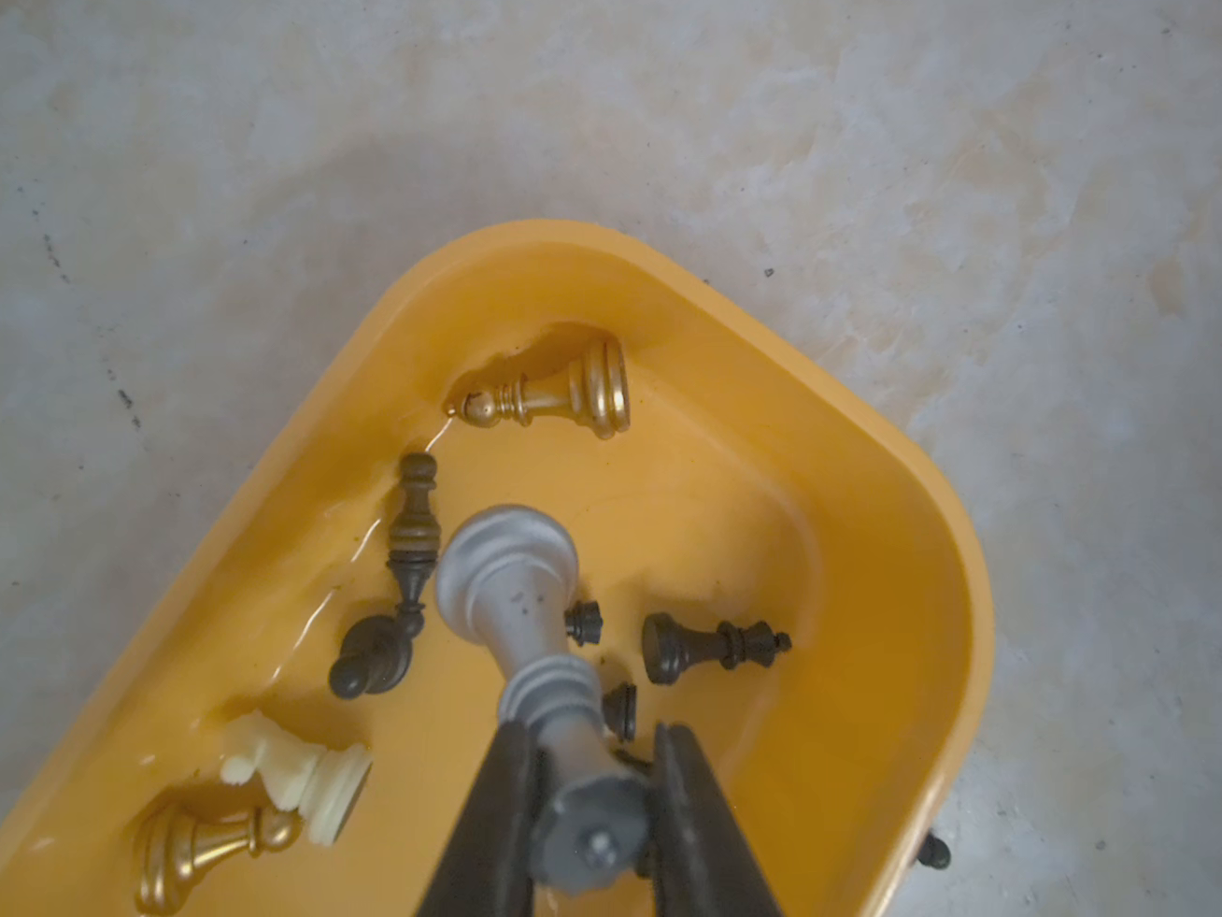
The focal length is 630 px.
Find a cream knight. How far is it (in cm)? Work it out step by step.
Position in the image: (297, 768)
Edge pixels: (225, 747), (354, 801)
Apparent size = sqrt((354 - 225)^2 + (801 - 747)^2) = 140 px
Physical size: about 4.0 cm
Distance from the camera = focal length * physical size / apparent size = 630 * 4.0 / 140 = 18.0 cm
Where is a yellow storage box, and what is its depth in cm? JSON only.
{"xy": [962, 563], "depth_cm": 14.3}
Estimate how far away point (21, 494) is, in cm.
19.3
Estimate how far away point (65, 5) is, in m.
0.213
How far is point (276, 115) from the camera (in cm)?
21.3
